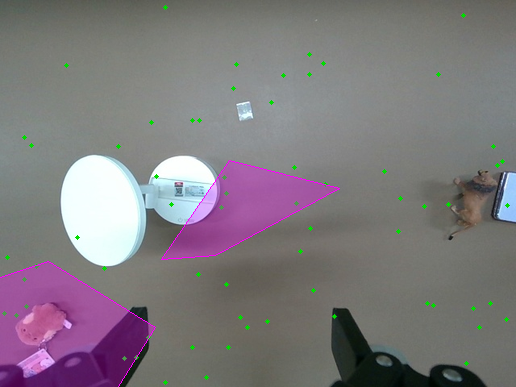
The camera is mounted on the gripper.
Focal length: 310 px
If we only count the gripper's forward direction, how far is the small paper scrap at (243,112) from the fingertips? 395 mm forward.
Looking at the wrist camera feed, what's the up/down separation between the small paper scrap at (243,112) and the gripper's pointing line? Offset is 175 mm up.
